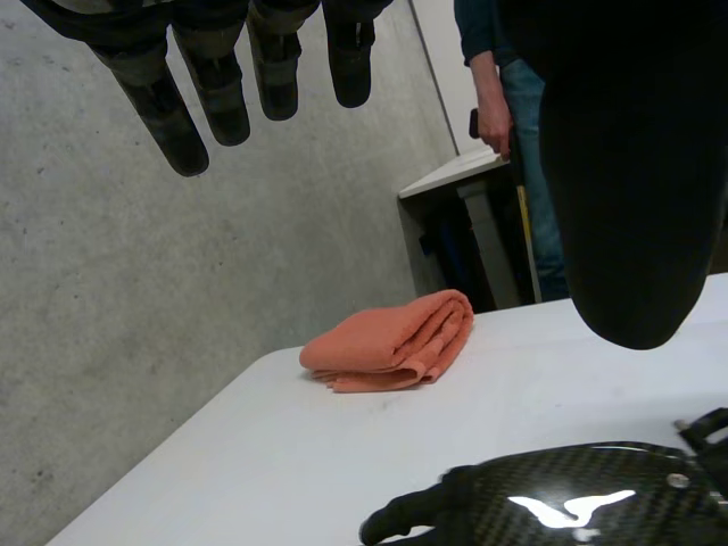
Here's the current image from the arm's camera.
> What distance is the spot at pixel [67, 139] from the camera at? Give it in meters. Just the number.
0.678
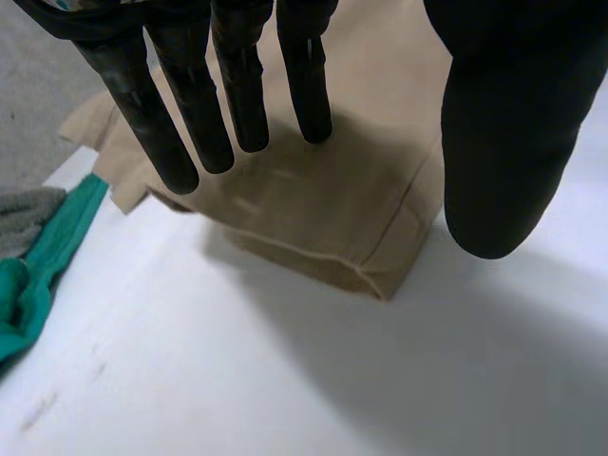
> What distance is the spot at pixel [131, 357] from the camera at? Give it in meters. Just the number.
0.205
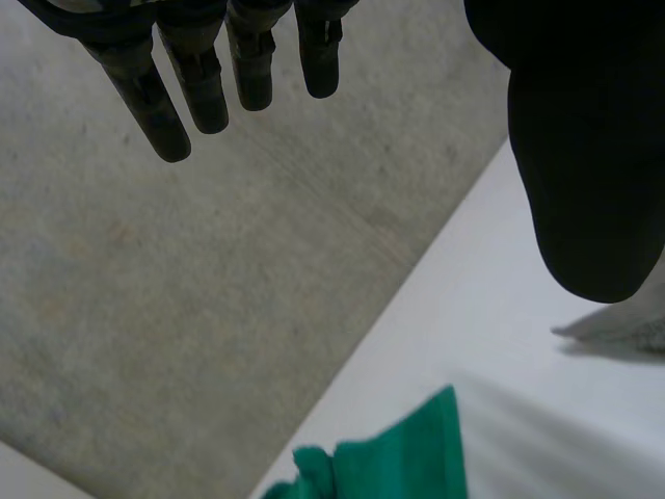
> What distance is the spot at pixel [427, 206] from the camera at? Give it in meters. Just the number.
0.730
